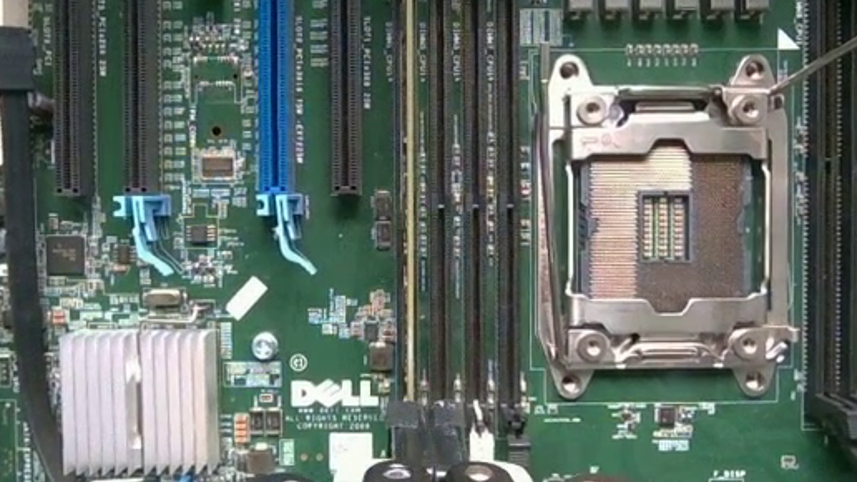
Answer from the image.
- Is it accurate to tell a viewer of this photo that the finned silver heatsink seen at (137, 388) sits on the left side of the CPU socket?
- yes
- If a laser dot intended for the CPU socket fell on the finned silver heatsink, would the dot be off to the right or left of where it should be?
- left
